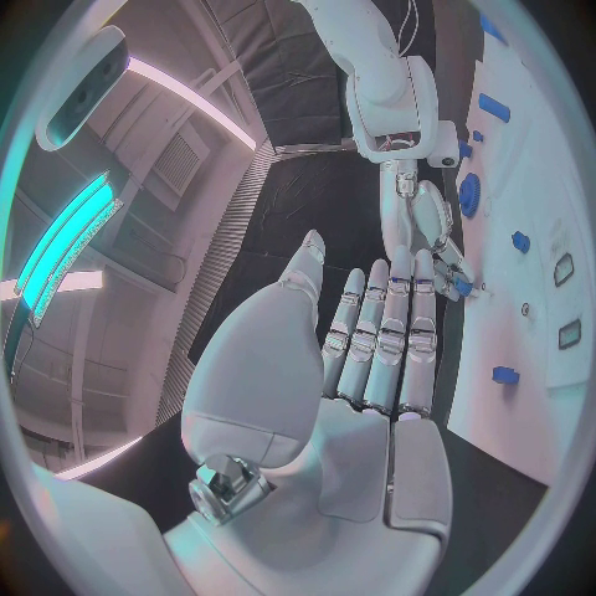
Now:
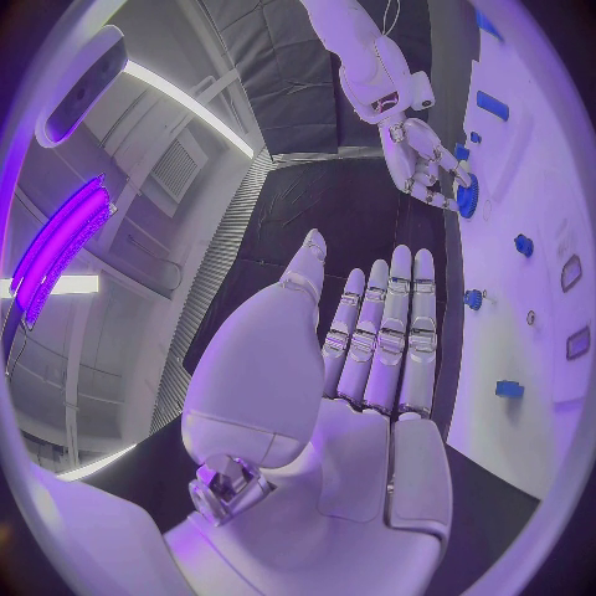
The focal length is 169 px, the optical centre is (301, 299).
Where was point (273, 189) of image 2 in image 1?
[276, 181]
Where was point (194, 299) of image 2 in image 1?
[198, 292]
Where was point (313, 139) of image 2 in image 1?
[316, 131]
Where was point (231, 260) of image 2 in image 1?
[235, 252]
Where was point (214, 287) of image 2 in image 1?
[218, 279]
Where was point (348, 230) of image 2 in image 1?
[351, 222]
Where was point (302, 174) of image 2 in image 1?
[305, 166]
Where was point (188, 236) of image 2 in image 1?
[191, 229]
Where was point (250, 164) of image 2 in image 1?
[252, 157]
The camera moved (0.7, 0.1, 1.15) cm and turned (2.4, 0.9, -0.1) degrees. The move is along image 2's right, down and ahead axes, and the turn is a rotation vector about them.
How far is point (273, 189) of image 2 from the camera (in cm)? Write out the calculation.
Match in image 1: (276, 181)
Lens distortion: too large to triangulate
Estimated depth ≈ 122.9 cm
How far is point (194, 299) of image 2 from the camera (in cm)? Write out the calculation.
Match in image 1: (198, 292)
Lens distortion: too large to triangulate
Estimated depth ≈ 119.6 cm
